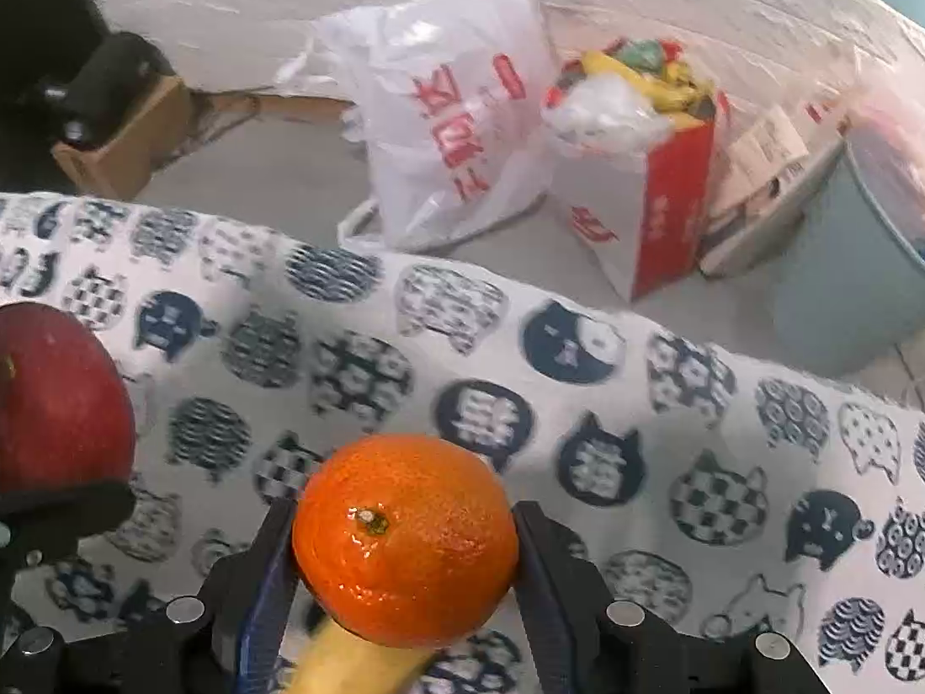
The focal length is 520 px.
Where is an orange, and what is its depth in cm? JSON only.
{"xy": [405, 529], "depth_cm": 8.8}
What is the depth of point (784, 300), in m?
0.550
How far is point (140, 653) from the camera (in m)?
0.064
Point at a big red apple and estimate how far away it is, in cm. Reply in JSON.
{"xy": [35, 396], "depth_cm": 11.4}
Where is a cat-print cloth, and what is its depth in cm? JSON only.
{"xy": [736, 494], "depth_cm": 16.3}
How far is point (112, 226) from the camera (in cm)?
24.5
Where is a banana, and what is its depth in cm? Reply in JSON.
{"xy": [343, 685], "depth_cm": 15.2}
